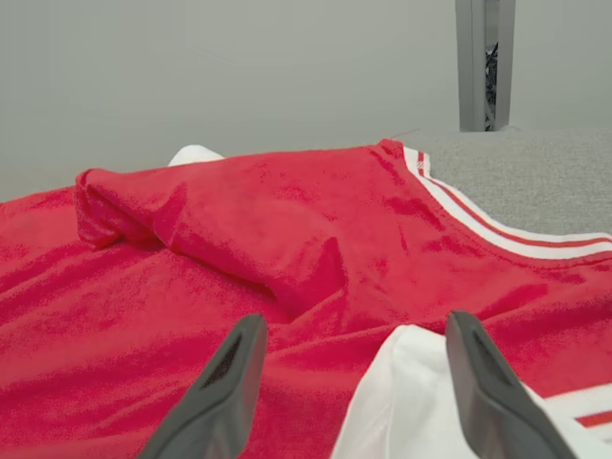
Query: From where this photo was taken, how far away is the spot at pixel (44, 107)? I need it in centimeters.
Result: 82.5 centimeters.
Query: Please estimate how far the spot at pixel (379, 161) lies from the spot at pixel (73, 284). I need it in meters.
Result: 0.187 meters.
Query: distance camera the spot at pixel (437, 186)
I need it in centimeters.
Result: 25.1 centimeters.
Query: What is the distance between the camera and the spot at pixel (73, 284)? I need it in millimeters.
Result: 254 millimeters.
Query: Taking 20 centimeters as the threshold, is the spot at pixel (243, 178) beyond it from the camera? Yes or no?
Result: Yes.
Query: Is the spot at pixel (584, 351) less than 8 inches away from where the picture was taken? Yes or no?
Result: Yes.
